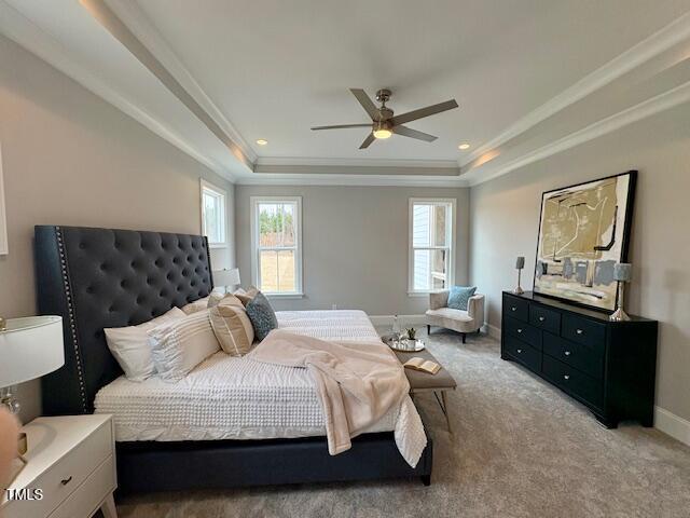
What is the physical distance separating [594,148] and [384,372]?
304 centimetres

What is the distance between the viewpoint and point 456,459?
2047 millimetres

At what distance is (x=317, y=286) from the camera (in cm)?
519

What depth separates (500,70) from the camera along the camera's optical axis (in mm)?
2250

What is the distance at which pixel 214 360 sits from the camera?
207 cm

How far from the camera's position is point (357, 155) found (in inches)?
175

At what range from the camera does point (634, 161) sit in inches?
101

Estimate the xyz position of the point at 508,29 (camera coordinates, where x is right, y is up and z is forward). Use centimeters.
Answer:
(99, 139, 183)

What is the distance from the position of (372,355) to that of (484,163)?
3.29 meters

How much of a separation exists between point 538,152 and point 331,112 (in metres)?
2.46

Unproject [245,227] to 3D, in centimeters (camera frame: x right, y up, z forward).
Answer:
(-167, 53, 504)

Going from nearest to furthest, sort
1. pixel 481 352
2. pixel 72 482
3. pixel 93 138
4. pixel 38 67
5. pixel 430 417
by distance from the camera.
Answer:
1. pixel 72 482
2. pixel 38 67
3. pixel 93 138
4. pixel 430 417
5. pixel 481 352

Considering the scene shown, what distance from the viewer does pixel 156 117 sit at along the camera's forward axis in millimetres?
2521

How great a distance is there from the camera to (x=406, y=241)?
5.27 metres

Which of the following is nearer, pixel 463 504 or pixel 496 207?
pixel 463 504

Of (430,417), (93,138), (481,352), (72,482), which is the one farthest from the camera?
(481,352)

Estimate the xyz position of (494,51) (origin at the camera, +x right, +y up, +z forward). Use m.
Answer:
(1.01, 1.40, 2.03)

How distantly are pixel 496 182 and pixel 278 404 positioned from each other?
441 cm

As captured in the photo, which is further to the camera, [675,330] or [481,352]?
[481,352]

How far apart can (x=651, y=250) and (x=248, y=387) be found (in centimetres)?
323

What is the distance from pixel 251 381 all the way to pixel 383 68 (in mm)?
2334

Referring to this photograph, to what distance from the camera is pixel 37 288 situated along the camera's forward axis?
1.61 m
